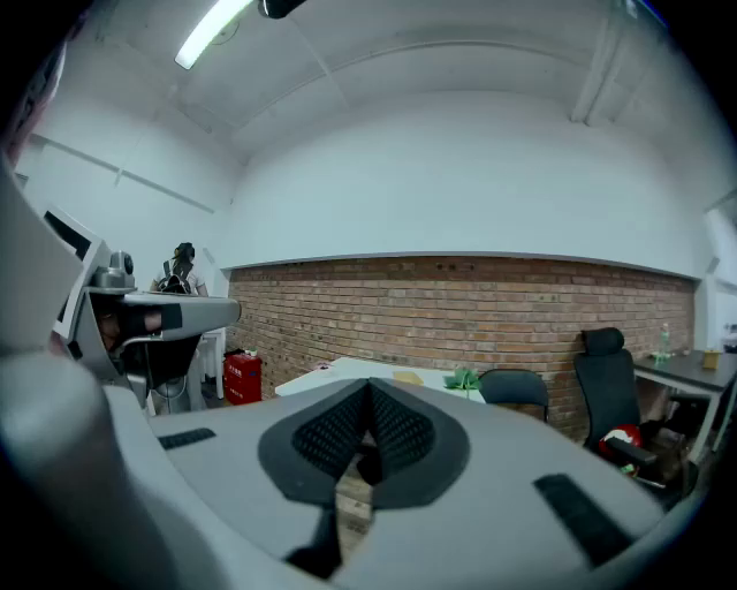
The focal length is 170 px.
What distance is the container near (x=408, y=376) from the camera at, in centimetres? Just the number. 77.1
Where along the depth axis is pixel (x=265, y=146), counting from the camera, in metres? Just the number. 1.767
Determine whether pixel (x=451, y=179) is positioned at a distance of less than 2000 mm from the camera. yes
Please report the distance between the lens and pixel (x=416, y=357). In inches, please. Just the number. 38.7
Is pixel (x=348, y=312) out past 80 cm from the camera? yes
